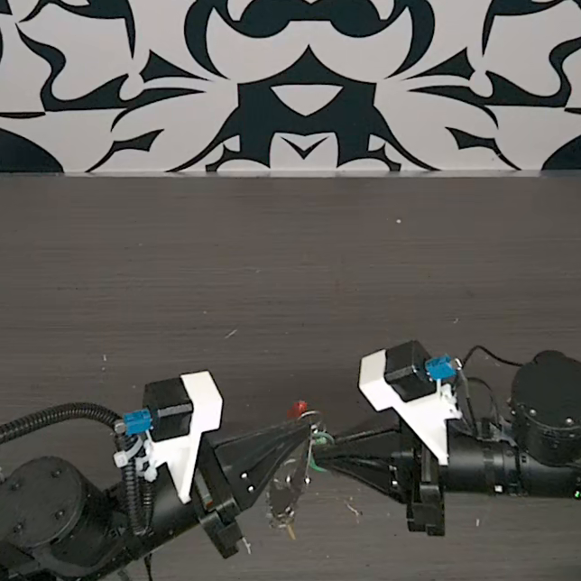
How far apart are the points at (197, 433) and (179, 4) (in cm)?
74.7
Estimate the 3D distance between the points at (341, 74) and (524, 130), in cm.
34.5
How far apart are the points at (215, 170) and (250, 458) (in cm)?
82.5
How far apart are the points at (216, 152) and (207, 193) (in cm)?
7.9
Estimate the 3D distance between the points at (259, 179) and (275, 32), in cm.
29.9
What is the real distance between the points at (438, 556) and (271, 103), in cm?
73.6
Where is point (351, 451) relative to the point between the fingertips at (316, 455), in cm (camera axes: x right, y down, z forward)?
2.6, -1.0, -2.5
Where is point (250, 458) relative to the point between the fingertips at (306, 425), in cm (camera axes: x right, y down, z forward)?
-4.3, 1.7, -3.1
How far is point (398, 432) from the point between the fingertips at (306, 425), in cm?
7.1
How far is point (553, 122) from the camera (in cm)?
119.2
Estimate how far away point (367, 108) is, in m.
1.174
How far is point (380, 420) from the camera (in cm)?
53.5
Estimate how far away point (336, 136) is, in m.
1.222
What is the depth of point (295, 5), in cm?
102.2
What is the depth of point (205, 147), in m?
1.229
